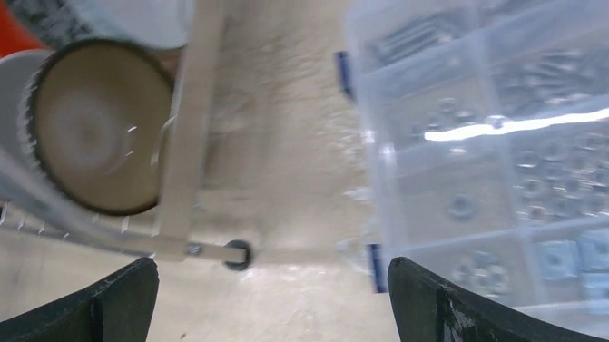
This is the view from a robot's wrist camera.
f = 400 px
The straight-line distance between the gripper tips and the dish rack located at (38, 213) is 10.7 cm.
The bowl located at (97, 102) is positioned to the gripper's left.
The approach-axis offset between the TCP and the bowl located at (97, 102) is 13.1 cm.
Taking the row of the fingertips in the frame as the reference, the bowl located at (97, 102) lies above it.
